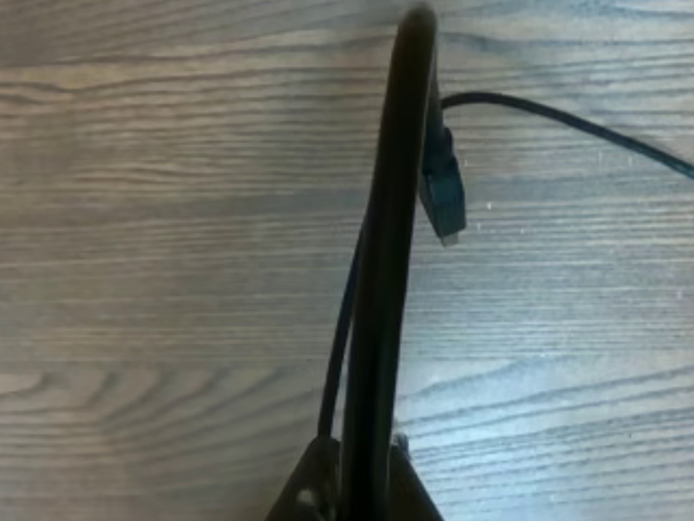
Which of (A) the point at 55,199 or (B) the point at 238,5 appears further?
(A) the point at 55,199

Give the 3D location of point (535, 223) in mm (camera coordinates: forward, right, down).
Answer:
(323, 87, -17)

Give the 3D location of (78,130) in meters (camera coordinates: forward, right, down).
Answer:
(0.339, -0.129, -0.063)

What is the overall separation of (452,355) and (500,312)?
3.3 cm

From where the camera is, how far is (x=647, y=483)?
0.359 m

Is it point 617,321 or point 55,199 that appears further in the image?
point 55,199

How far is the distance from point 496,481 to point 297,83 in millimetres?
227

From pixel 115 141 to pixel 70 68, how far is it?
3.9 cm

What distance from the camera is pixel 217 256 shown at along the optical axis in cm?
35.1

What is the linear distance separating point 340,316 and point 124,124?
0.459 feet

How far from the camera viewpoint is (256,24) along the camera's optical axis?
1.018 ft

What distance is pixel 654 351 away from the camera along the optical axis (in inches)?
13.19

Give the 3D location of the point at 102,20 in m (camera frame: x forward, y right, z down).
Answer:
(0.320, -0.112, -0.110)

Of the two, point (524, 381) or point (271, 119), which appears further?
point (524, 381)

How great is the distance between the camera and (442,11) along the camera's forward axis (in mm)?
297

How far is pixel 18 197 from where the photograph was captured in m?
0.356

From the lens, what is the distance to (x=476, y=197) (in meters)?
0.322

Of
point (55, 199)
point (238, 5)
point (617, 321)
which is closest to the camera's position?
point (238, 5)

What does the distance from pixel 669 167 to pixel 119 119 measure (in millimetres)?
254

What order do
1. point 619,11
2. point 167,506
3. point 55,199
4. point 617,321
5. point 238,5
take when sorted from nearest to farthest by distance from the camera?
1. point 619,11
2. point 238,5
3. point 617,321
4. point 55,199
5. point 167,506

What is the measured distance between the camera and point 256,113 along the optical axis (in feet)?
1.063

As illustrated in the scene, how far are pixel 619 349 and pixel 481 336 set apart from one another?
0.066m

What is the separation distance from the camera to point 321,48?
310 millimetres
